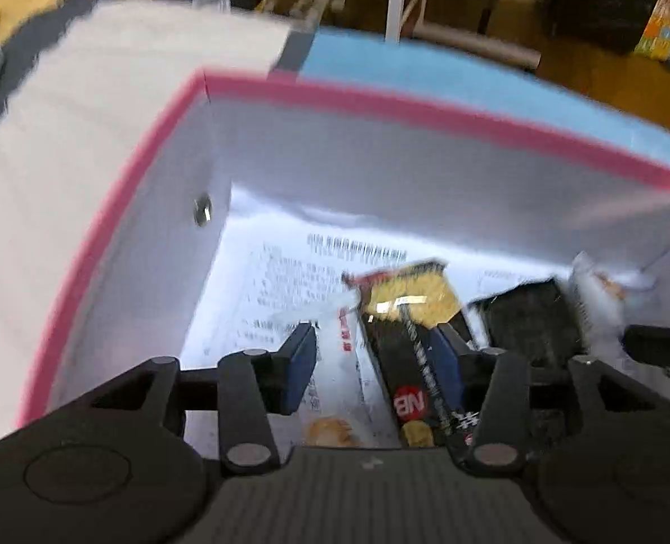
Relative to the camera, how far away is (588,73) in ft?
3.38

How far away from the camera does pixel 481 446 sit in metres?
0.06

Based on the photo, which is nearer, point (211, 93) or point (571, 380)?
point (571, 380)

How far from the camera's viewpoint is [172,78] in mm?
353

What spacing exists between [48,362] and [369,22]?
1.25 meters

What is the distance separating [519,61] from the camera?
98.4cm

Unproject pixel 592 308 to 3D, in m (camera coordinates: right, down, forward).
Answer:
(0.145, 0.023, 0.208)

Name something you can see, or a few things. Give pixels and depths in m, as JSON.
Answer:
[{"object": "black packet", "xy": [528, 321], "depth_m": 0.219}, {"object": "white cloth", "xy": [83, 113], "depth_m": 0.334}, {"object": "printed white sheet", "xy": [297, 270], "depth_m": 0.245}, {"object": "white packet", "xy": [601, 299], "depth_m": 0.206}, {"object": "pink-rimmed box", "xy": [421, 110], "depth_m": 0.170}, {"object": "colourful carton", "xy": [669, 34], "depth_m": 0.982}]

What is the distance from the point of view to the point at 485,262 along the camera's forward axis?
24.4 centimetres

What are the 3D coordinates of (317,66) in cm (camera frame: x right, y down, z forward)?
(-1.8, -18.7, 35.3)

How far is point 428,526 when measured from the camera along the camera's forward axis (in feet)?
0.15

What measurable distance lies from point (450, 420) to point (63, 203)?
0.32 m

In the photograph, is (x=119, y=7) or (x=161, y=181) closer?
(x=161, y=181)

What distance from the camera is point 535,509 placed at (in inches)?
1.86

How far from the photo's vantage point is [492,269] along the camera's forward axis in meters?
0.24

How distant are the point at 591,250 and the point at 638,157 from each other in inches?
3.07

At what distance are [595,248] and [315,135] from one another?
0.17m

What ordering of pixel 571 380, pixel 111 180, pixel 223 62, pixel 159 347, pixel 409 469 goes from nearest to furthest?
pixel 409 469, pixel 571 380, pixel 159 347, pixel 111 180, pixel 223 62
